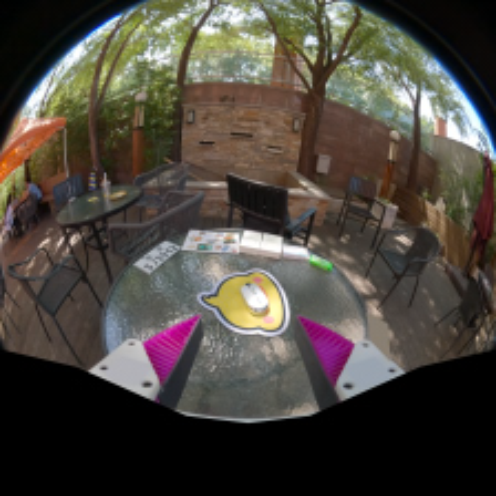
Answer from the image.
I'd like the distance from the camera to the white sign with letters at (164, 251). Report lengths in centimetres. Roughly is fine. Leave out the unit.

65

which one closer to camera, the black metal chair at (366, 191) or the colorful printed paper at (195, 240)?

colorful printed paper

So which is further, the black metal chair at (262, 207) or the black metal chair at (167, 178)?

black metal chair at (167, 178)

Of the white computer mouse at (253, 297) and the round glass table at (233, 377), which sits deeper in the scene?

white computer mouse

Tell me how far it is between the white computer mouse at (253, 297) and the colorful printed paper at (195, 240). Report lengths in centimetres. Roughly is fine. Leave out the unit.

36

